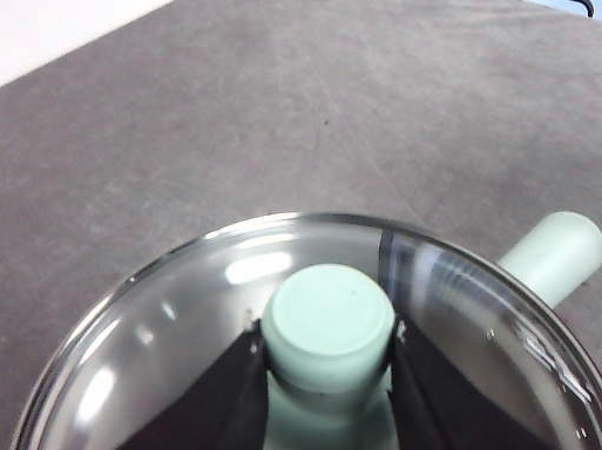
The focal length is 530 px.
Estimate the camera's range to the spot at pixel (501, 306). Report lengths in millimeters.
171
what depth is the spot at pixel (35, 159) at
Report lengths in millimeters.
446
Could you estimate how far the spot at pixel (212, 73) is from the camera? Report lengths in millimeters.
537
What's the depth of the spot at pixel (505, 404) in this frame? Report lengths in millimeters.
160
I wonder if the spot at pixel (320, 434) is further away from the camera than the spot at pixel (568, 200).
nope
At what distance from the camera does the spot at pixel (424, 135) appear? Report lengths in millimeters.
470
